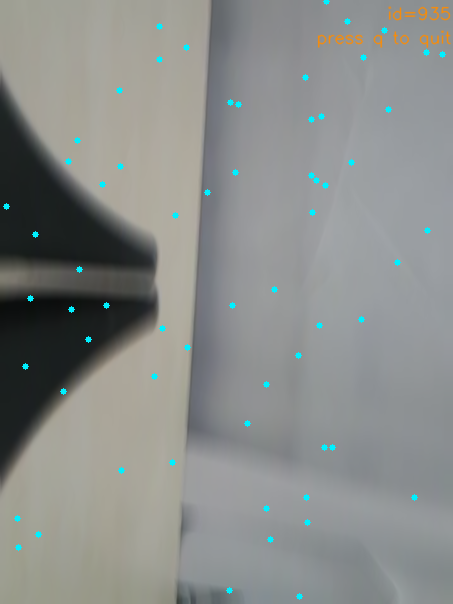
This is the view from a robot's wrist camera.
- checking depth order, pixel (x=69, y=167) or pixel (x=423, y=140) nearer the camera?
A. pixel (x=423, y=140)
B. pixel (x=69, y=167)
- B. pixel (x=69, y=167)
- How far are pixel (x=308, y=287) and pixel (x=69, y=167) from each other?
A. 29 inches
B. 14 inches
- B. 14 inches
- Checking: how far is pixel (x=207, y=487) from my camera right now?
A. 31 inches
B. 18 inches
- A. 31 inches
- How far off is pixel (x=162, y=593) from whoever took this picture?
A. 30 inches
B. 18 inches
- A. 30 inches
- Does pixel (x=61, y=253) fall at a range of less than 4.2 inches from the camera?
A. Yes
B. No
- A. Yes
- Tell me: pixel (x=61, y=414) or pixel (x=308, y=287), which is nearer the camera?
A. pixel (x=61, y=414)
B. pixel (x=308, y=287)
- A. pixel (x=61, y=414)
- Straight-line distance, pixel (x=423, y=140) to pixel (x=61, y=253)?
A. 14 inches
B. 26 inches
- B. 26 inches
